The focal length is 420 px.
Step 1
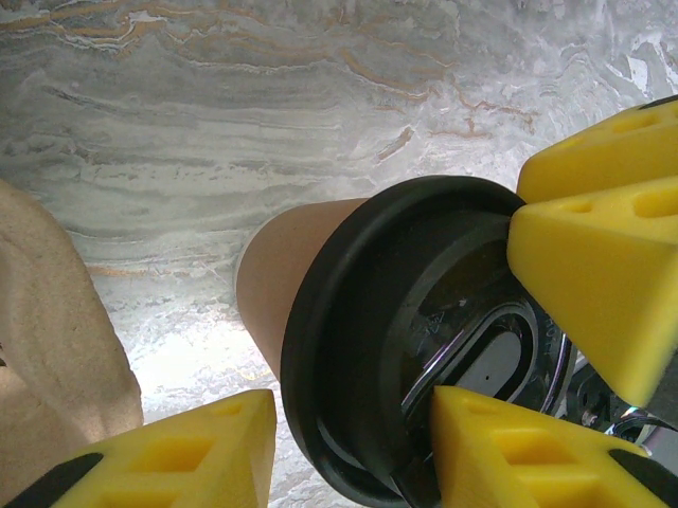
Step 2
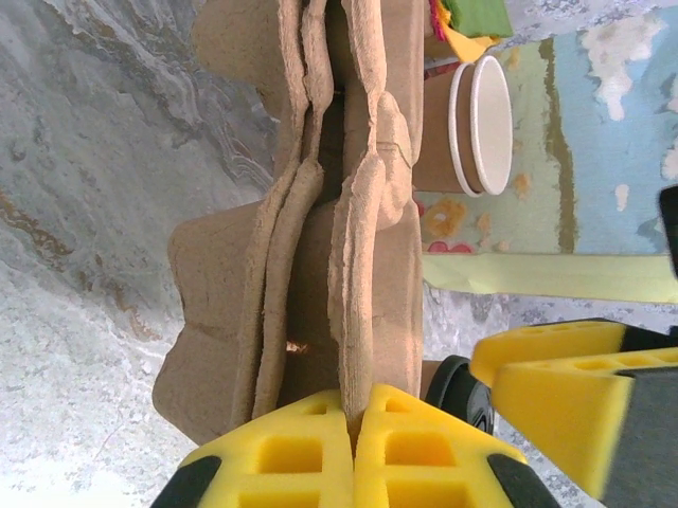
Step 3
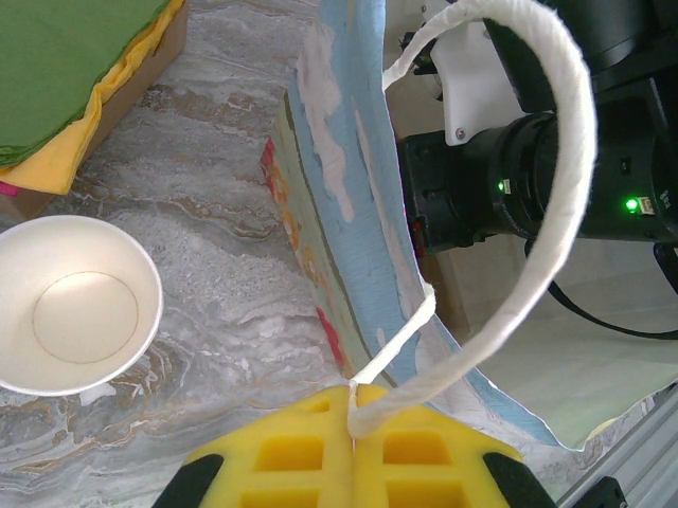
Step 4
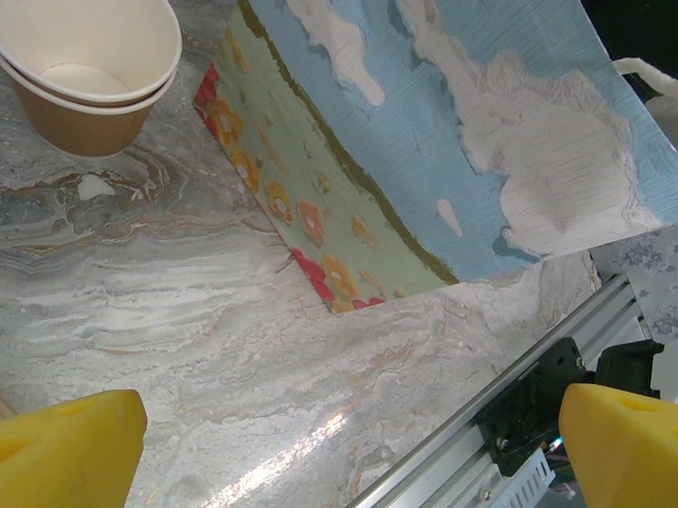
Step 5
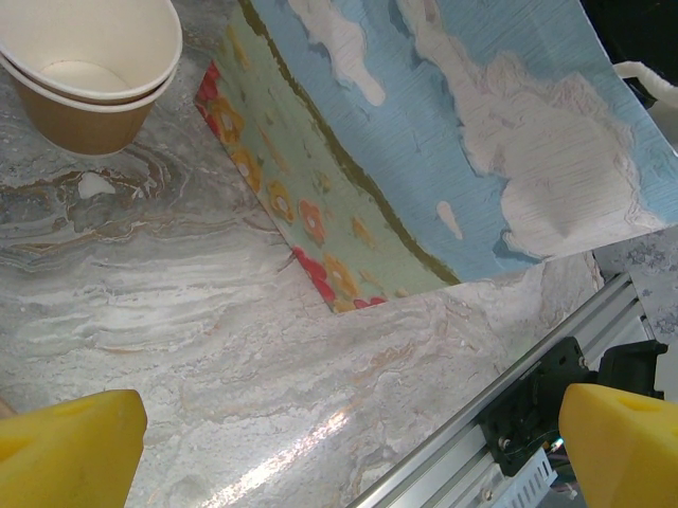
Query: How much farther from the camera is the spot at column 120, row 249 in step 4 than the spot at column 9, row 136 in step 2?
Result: 141 millimeters
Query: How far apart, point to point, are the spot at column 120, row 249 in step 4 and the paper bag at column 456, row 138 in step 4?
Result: 231 millimeters
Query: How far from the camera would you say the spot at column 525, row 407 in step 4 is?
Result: 447 millimeters
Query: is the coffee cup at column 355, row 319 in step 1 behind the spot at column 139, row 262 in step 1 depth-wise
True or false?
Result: False
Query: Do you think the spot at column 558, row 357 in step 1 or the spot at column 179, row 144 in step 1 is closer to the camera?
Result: The spot at column 558, row 357 in step 1
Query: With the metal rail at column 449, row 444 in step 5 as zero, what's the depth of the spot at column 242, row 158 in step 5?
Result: -66 millimeters
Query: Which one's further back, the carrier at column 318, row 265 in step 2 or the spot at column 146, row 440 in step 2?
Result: The spot at column 146, row 440 in step 2
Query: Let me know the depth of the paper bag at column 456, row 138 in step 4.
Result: 185 millimeters
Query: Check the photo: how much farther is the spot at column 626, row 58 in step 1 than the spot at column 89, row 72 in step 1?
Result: 164 millimeters
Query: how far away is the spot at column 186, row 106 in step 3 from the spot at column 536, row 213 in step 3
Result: 307 millimeters
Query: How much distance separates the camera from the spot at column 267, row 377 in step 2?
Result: 89 millimeters
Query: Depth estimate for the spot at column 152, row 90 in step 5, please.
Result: 217 millimeters
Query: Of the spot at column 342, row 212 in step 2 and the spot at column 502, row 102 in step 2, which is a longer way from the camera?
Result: The spot at column 502, row 102 in step 2
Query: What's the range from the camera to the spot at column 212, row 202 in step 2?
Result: 213 millimeters
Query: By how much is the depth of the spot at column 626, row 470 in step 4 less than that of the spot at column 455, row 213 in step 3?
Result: 156 millimeters
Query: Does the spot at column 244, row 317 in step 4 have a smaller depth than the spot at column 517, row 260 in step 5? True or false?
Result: False
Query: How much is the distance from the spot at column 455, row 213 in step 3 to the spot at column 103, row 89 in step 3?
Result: 235 millimeters
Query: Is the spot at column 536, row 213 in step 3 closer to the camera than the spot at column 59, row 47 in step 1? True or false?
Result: False
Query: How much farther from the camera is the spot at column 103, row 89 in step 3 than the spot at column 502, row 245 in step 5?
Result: 71 millimeters
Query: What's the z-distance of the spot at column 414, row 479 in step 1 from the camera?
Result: 86 millimeters
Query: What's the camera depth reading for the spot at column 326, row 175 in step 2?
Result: 100 millimeters
